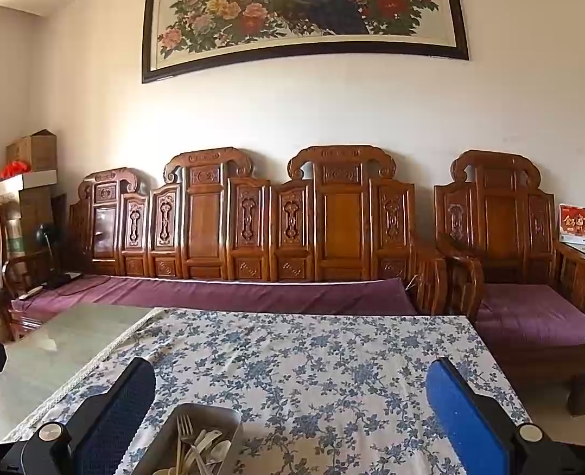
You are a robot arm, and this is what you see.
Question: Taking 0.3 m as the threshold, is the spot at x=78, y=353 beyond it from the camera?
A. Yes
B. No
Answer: A

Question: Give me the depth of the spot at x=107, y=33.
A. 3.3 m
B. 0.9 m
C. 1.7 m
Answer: C

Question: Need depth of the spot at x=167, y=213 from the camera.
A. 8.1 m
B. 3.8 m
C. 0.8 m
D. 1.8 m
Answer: D

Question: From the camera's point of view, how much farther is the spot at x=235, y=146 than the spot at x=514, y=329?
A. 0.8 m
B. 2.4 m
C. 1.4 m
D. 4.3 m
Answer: A

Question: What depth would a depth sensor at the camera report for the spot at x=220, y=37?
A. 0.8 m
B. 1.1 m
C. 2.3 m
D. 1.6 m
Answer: D

